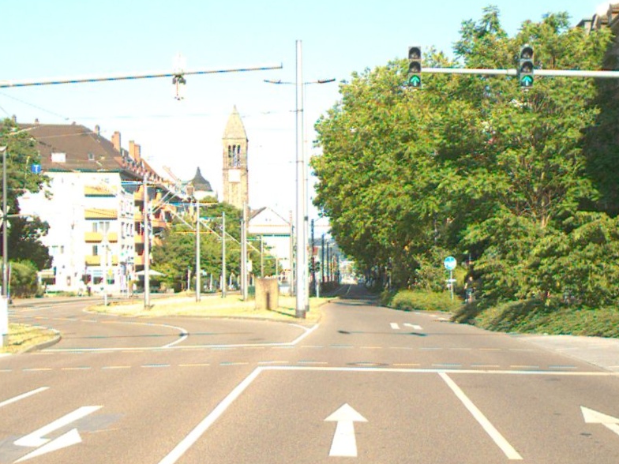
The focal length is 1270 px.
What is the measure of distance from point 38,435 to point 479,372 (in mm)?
9387

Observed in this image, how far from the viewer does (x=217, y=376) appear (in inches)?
779

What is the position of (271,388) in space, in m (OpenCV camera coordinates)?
(-0.51, 2.05, 17.48)

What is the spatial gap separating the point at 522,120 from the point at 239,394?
1950 inches

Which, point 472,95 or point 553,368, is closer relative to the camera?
point 553,368

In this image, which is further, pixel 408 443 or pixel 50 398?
pixel 50 398

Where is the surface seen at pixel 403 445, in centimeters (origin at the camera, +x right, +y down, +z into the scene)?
(88, 190, 1181)

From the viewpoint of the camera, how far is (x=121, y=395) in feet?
56.5

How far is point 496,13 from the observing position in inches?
2833

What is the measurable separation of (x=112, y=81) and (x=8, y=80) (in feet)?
6.74

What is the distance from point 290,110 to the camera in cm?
4777

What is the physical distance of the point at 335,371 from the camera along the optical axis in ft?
67.0

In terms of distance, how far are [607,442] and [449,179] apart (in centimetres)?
5181

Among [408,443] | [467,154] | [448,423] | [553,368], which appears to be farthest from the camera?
[467,154]

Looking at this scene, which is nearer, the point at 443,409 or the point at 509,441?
the point at 509,441

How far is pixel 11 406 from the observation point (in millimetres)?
16149

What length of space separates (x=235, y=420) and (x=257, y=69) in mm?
13086

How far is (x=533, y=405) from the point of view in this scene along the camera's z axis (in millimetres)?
15645

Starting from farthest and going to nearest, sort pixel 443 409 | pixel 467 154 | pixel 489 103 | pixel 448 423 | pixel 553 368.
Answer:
1. pixel 467 154
2. pixel 489 103
3. pixel 553 368
4. pixel 443 409
5. pixel 448 423

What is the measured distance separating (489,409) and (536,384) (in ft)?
11.6

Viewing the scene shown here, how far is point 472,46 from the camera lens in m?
67.5

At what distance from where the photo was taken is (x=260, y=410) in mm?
14749

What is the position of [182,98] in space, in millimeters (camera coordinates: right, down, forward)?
(-2546, -2585, 26134)
